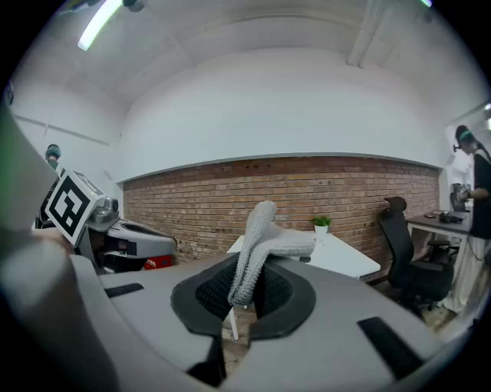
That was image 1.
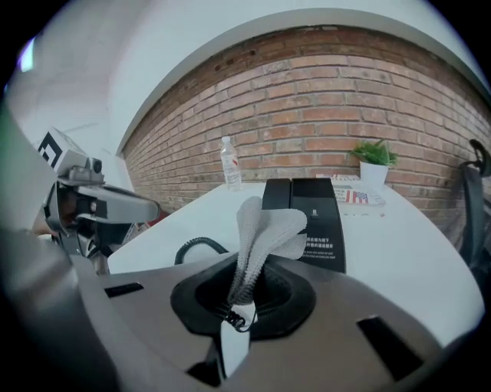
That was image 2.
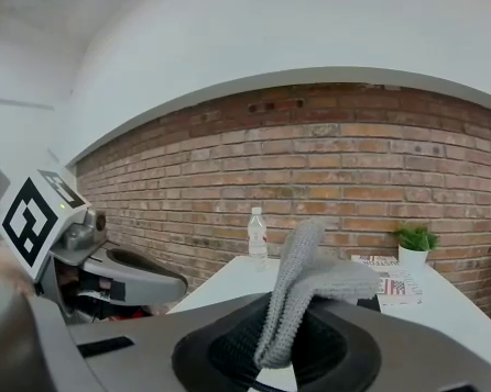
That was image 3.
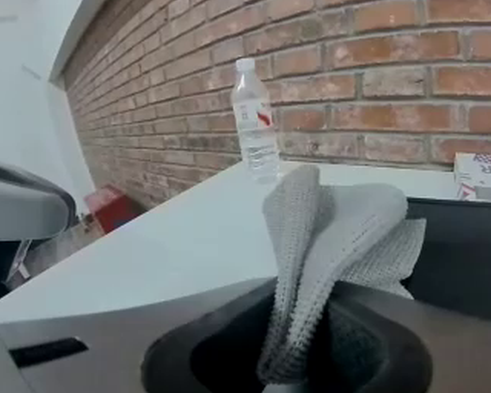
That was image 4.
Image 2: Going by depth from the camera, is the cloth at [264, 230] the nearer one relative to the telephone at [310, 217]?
Yes
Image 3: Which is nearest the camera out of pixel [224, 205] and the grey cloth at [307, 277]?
grey cloth at [307, 277]
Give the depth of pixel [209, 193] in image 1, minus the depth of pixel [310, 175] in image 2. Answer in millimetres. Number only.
676
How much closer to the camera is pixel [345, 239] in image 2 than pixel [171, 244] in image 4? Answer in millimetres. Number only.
162
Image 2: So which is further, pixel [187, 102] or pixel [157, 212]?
pixel [187, 102]
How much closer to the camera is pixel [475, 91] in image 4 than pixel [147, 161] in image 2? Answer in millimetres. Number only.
795
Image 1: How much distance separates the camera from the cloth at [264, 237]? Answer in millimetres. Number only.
99
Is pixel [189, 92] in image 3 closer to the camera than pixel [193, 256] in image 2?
No
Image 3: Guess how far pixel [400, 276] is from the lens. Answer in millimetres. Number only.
320
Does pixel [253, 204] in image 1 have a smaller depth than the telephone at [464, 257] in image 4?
No
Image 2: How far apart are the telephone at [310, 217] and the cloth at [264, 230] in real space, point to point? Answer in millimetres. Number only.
86
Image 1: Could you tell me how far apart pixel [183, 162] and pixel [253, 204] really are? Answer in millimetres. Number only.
795
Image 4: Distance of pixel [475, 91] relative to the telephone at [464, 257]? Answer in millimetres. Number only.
340
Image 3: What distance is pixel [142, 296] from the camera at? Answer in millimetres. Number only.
134
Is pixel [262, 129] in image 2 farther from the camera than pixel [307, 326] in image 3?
Yes
